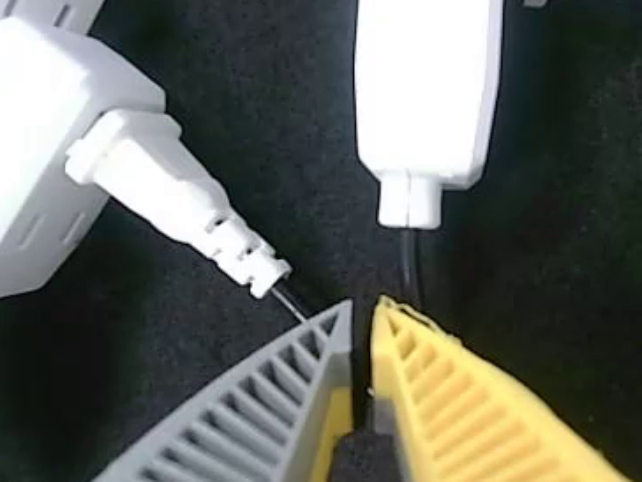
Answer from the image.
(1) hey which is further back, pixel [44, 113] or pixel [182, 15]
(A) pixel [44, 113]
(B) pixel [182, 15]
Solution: (B)
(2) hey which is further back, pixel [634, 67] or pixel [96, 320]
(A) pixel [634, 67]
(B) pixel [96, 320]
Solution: (B)
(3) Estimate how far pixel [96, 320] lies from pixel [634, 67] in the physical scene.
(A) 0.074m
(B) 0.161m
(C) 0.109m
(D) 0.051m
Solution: (C)
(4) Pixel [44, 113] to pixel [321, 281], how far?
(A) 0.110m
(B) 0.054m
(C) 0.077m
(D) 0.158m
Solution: (B)
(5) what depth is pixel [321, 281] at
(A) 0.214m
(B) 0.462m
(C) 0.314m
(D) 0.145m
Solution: (D)
